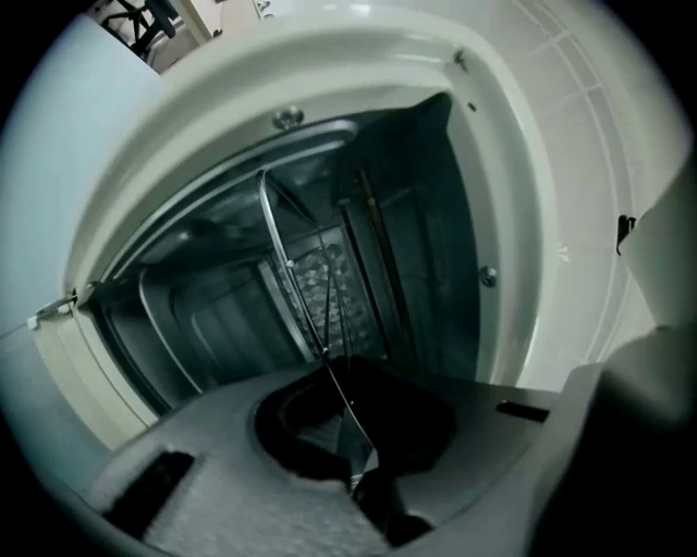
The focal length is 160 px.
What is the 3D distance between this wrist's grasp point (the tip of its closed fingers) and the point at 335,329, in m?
0.20

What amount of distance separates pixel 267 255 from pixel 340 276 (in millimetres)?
127

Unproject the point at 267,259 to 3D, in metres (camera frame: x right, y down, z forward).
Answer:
(-0.132, -0.026, 0.253)

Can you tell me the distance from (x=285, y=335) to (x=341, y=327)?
0.10 meters

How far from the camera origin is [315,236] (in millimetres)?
258

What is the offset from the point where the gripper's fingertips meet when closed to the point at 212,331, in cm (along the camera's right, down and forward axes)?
(-13.0, -0.2, 1.0)

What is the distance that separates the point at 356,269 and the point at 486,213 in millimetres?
242

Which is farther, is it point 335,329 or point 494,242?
point 335,329

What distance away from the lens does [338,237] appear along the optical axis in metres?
0.26

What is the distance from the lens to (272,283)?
0.26 m

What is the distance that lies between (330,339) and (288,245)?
19.3cm

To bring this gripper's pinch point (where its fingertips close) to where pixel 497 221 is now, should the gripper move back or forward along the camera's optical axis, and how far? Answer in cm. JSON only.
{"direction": "back", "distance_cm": 7.7}

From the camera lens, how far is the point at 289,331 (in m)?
0.28

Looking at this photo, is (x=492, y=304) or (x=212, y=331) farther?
(x=212, y=331)

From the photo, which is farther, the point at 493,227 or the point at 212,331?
the point at 212,331

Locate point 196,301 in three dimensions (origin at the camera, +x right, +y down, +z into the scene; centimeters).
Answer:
(-12.8, 2.3, 10.9)

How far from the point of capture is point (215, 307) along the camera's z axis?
0.430 feet

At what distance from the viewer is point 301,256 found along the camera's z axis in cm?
26.4

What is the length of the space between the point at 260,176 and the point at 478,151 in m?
0.07

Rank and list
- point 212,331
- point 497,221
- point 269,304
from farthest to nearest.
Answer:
point 269,304
point 212,331
point 497,221

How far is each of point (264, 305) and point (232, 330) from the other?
0.268 ft

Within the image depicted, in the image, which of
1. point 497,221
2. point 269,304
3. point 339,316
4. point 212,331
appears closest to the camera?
point 497,221

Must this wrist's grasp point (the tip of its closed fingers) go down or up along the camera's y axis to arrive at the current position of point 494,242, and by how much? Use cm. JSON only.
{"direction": "up", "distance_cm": 6.2}

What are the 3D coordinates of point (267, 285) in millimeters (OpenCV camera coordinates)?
(-131, 17, 252)

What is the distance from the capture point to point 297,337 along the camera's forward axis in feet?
0.94

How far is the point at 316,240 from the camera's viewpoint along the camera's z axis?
26.0 cm

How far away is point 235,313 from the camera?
161 mm
